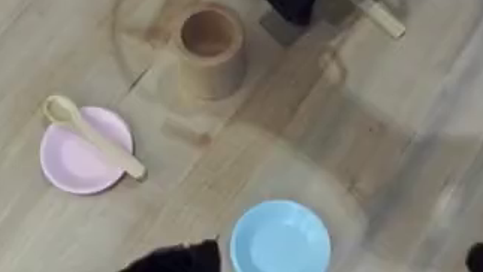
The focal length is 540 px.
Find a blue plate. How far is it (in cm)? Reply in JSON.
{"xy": [280, 245], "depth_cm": 43.8}
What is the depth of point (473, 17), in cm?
49.1
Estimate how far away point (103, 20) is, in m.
0.510
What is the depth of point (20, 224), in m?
0.458
